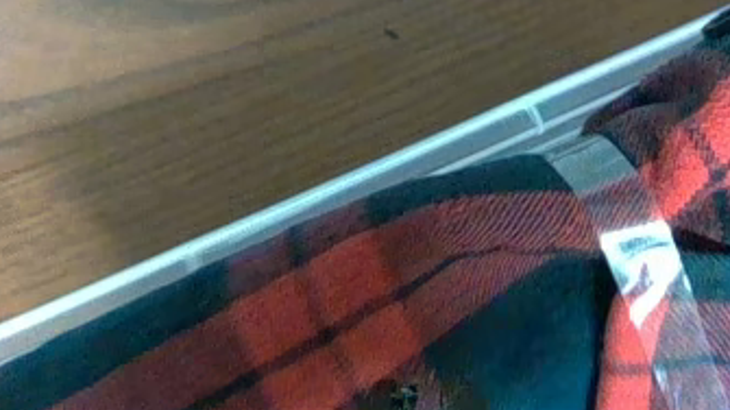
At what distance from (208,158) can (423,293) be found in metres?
0.173

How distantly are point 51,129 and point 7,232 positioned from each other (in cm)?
4.4

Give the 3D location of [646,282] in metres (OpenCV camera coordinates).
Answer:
(0.053, 0.015, 0.132)

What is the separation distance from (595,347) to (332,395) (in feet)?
0.169

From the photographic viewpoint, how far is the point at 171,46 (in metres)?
0.296

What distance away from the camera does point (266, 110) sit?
29.2 centimetres

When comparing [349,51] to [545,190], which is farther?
[349,51]

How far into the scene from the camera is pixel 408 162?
0.285 m

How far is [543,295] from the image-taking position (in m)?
0.135

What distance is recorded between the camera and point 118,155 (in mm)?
293

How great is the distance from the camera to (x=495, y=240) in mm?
137

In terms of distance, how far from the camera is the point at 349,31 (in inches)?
11.55

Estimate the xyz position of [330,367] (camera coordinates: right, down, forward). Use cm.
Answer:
(-0.7, 3.2, 14.1)

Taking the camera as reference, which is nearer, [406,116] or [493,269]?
[493,269]

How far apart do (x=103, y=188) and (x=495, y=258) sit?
0.204 metres

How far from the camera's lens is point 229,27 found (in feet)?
0.971

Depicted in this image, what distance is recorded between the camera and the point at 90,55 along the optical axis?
0.298m

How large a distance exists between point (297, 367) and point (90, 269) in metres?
0.176

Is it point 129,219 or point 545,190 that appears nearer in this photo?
point 545,190

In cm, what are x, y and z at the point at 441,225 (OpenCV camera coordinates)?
(1.5, 0.4, 14.0)

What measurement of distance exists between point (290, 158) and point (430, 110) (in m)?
0.060
